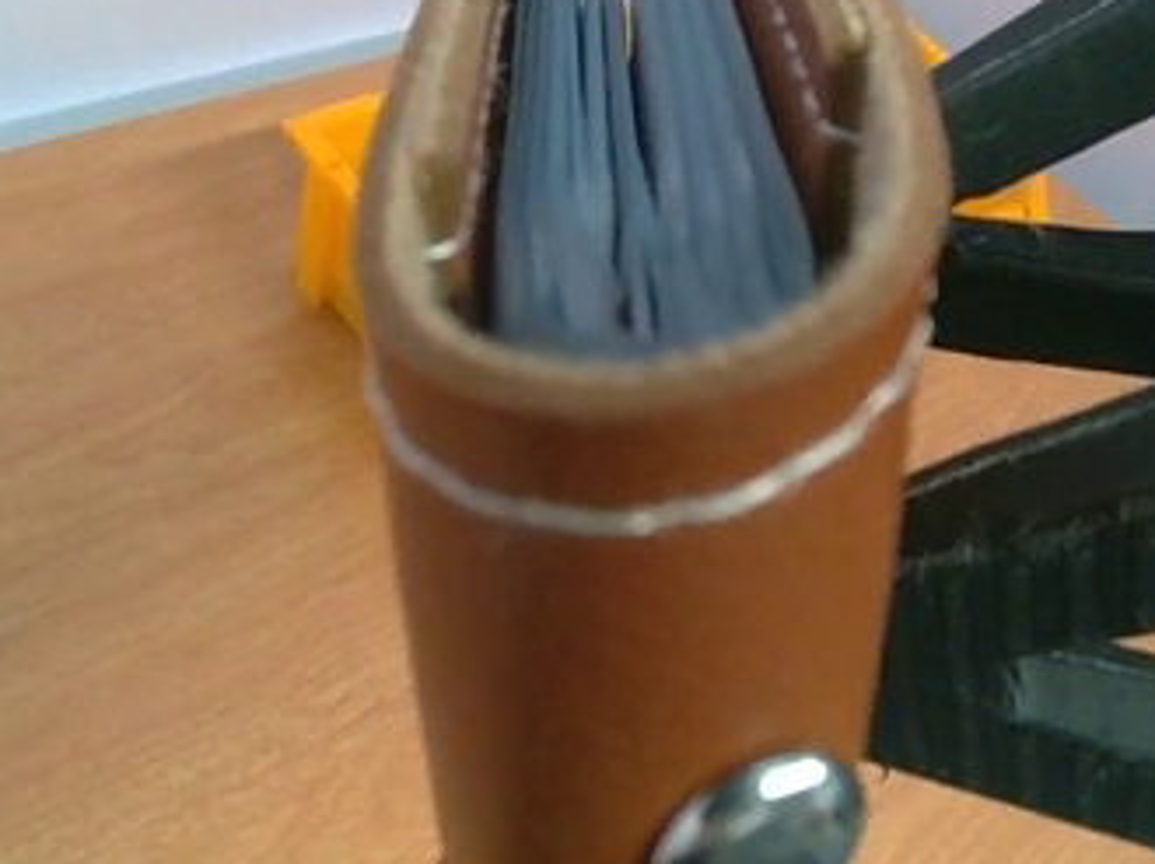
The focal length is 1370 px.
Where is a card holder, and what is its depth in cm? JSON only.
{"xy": [656, 197], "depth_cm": 5.3}
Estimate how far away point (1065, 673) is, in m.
0.087
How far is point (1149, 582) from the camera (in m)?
0.074
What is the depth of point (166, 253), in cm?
60.1
